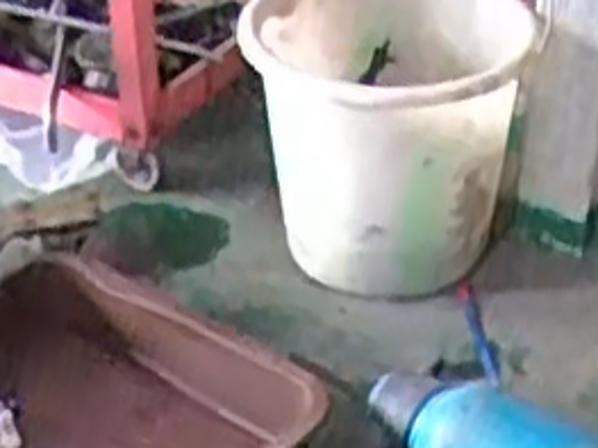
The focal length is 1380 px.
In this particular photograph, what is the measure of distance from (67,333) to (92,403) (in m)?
0.086

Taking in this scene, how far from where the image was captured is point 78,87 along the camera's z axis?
1.826 m

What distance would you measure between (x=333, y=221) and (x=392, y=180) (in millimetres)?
104

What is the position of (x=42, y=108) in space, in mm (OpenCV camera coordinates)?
(-341, -154, 1880)

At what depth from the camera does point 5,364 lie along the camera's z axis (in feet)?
5.038

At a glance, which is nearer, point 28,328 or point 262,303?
point 28,328

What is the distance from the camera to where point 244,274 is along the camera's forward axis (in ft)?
5.728

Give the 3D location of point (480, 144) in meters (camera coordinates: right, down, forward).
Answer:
(0.223, -0.098, 1.686)

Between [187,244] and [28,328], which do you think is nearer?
[28,328]

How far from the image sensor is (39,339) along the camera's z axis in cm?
155.8

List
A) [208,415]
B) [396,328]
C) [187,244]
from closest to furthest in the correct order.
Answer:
[208,415] → [396,328] → [187,244]

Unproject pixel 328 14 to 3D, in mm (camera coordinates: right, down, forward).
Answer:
(39, -267, 1781)

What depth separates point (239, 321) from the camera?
5.606ft

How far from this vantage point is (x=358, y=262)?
1.806 meters

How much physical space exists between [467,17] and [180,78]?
1.340ft

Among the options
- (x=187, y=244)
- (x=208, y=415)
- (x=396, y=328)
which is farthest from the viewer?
(x=187, y=244)

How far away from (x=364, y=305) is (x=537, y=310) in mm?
227

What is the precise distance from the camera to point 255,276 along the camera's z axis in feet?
5.751

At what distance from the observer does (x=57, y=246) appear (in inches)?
66.67

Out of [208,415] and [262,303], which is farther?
[262,303]

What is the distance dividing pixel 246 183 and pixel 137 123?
36.7cm

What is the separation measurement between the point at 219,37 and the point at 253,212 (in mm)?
250

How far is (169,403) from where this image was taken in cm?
156.3
